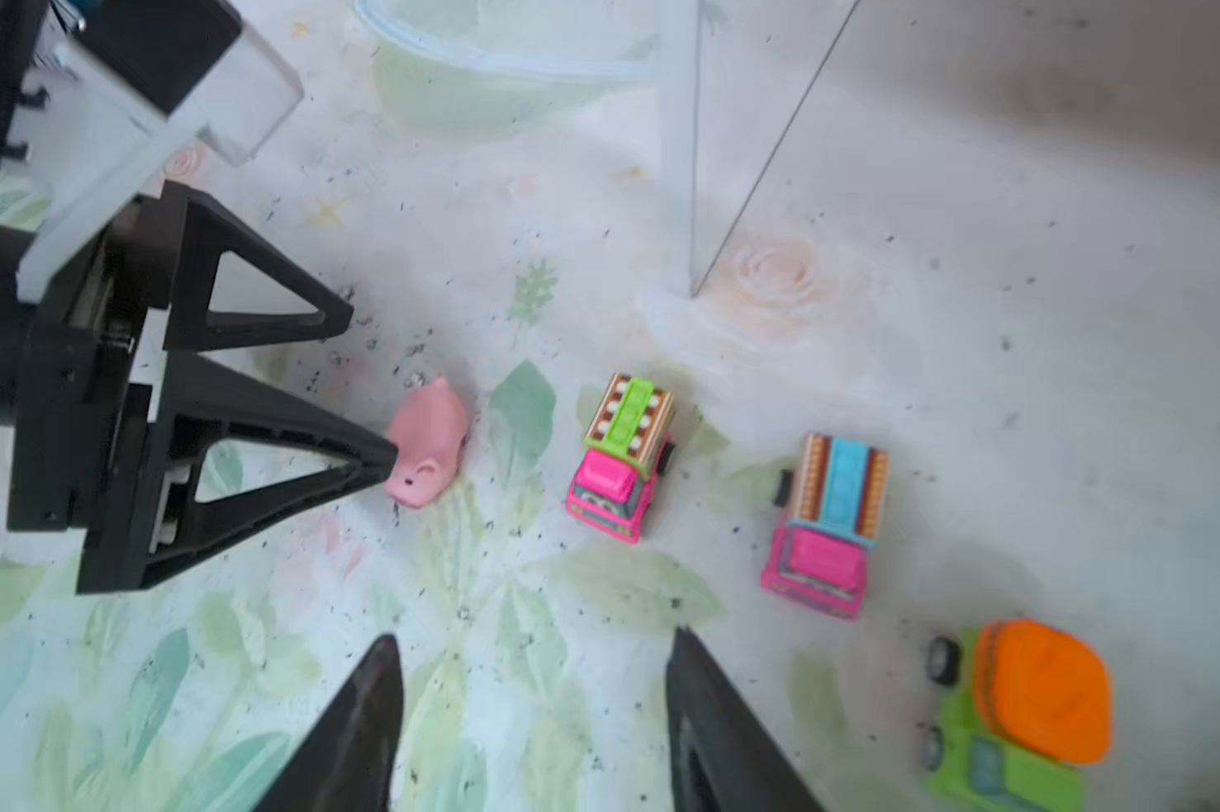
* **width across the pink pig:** 3 centimetres
